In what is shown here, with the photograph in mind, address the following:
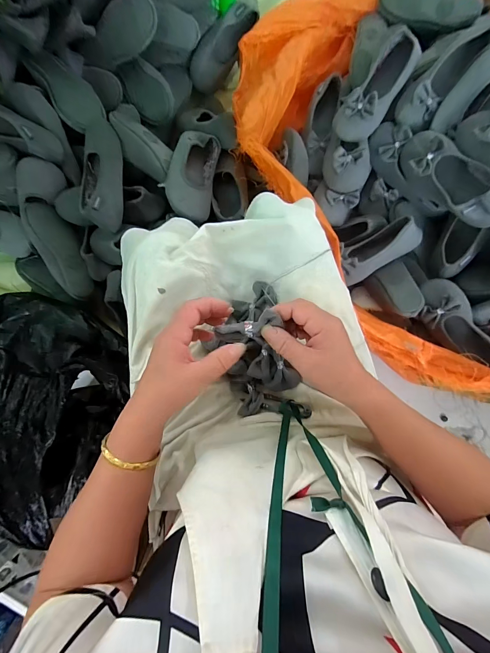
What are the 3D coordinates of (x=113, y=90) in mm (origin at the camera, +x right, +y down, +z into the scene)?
(-335, -605, 780)

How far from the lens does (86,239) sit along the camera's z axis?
702 mm

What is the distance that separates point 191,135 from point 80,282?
0.416 meters

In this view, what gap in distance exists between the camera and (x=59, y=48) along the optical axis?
2.429 feet

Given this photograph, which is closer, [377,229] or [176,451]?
[176,451]

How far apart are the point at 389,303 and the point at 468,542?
18.24 inches

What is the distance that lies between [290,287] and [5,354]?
1.984ft

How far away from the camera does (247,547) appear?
0.209 metres

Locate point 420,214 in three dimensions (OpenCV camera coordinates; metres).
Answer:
(0.410, -0.262, 0.712)

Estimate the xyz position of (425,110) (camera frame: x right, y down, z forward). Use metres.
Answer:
(0.389, -0.464, 0.656)

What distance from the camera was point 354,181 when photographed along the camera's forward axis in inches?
27.04

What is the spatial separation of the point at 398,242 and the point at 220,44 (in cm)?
68.6

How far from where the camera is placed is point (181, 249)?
1.337 ft

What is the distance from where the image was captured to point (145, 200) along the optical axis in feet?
2.234

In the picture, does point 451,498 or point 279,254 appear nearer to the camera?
point 451,498

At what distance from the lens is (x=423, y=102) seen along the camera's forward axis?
651 millimetres

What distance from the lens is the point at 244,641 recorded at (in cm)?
15.9

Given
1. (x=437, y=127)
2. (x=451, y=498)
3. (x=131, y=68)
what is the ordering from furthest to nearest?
(x=131, y=68), (x=437, y=127), (x=451, y=498)

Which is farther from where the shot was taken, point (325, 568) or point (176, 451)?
point (176, 451)

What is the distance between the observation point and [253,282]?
448 millimetres

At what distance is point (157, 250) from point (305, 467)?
316 millimetres

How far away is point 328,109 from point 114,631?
973 mm

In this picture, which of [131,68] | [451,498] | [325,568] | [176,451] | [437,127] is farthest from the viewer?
[131,68]
